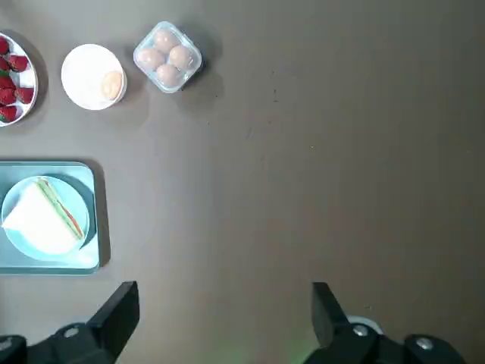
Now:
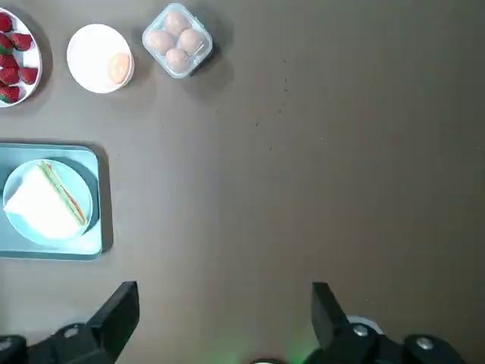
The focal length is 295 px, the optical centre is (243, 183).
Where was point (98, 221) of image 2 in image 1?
[95, 234]
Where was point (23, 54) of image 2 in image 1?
[19, 75]
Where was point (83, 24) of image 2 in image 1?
[77, 44]
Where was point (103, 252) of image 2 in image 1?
[101, 266]
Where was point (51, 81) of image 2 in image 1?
[47, 100]
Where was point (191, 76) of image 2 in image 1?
[182, 90]
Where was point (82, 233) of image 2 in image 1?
[80, 248]
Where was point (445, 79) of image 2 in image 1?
[430, 84]
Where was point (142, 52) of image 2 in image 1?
[134, 69]
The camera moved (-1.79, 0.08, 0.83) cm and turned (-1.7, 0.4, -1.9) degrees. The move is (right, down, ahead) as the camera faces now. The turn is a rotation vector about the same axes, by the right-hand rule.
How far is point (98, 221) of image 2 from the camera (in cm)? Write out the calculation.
Match in image 1: (95, 234)
Lens distortion: small
With the camera's turn undone = (95, 234) rotated by (1.7, -0.4, 1.9) degrees = (92, 220)
Disparity in x = 92 - 98 = -6 px, too small to triangulate
Estimated depth ~ 62.5 cm
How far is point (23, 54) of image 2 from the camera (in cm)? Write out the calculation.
Match in image 1: (19, 75)
Lens distortion: small
With the camera's turn undone = (19, 75) rotated by (1.7, -0.4, 1.9) degrees = (17, 57)
Disparity in x = 17 - 23 = -6 px, too small to triangulate
Estimated depth ~ 56.7 cm
